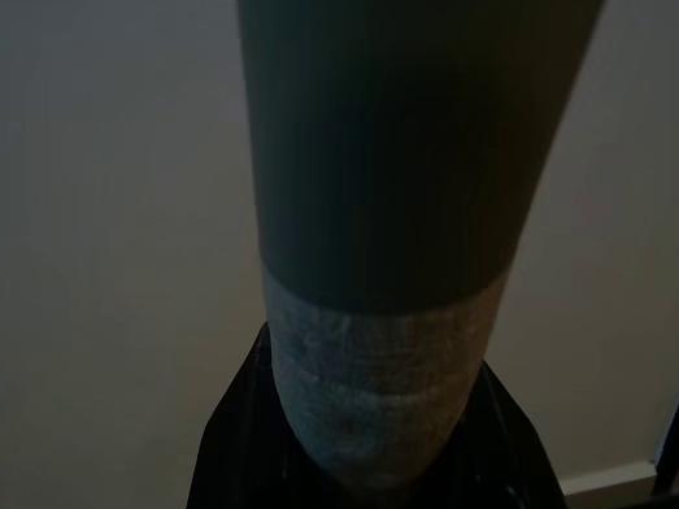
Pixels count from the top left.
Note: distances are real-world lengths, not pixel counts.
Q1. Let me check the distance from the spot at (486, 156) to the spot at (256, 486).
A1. 0.044 metres

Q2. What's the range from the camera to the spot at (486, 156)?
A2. 0.051 metres

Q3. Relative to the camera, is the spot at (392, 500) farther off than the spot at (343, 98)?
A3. yes

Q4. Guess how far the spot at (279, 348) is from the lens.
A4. 0.063 metres

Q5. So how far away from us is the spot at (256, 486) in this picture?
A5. 0.060 metres

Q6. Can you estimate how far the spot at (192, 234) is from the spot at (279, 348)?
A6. 0.328 metres

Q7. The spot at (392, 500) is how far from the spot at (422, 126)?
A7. 0.049 metres

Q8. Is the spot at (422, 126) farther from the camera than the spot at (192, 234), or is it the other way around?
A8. the spot at (192, 234)

